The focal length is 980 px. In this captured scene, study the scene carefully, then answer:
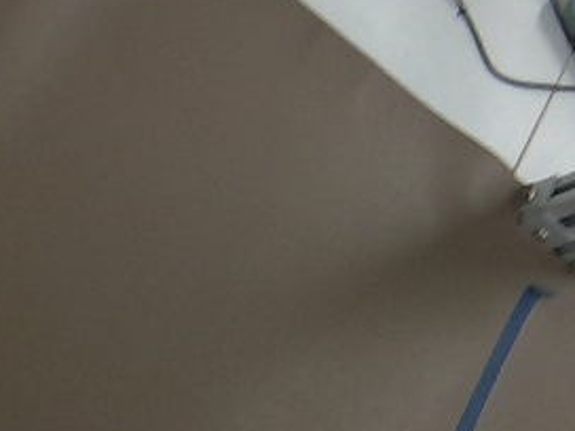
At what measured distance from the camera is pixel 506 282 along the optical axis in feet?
2.093

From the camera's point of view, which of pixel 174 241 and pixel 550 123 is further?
pixel 550 123

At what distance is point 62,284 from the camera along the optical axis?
1.590ft

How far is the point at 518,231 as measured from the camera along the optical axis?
0.659 meters

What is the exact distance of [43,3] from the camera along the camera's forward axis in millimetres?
522

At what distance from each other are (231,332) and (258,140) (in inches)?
4.57

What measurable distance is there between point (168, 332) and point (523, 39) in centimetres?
47.1

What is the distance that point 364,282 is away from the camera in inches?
23.08

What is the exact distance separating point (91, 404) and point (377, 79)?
0.922 feet

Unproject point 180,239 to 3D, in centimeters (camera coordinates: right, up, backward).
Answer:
(-5.7, -1.3, -52.9)

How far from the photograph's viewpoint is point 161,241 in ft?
1.712

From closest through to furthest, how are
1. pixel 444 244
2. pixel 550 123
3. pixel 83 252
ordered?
pixel 83 252 < pixel 444 244 < pixel 550 123

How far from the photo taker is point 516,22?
2.798 feet

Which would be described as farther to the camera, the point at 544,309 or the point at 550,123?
the point at 550,123

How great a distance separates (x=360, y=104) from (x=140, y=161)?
0.158 meters

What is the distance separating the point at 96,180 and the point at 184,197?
52 millimetres

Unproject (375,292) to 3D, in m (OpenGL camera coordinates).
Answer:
(0.051, -0.046, -0.588)

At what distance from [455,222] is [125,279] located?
22.8 cm

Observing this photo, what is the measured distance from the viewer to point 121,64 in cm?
53.8

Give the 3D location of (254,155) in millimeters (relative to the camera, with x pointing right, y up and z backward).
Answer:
(-19, 34, -569)

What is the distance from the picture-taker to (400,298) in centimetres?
59.6

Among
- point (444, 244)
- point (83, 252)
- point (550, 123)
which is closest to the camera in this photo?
point (83, 252)

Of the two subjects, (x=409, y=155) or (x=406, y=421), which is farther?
(x=409, y=155)
